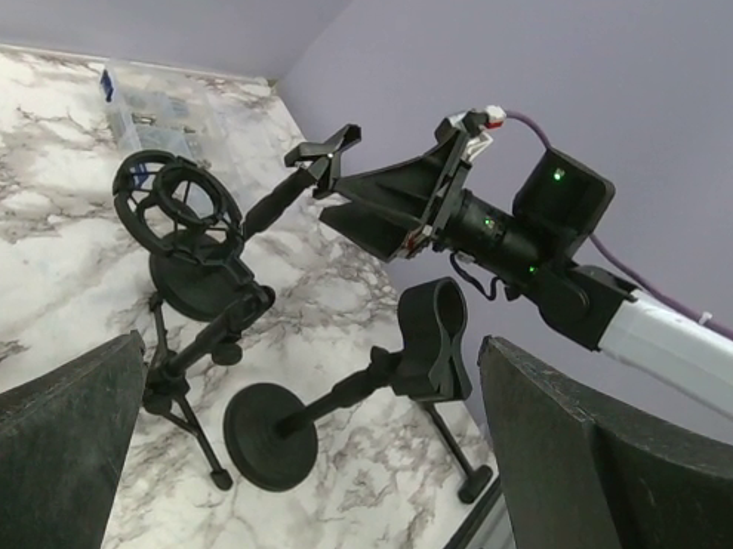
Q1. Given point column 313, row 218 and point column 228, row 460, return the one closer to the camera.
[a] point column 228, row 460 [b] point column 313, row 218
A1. a

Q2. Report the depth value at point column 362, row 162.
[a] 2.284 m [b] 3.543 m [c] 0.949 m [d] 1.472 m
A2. c

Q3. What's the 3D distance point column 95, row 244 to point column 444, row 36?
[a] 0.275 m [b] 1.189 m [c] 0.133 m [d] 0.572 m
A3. d

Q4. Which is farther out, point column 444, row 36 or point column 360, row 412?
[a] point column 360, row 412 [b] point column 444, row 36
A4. b

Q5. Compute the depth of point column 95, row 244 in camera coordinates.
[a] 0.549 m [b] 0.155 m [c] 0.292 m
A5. a

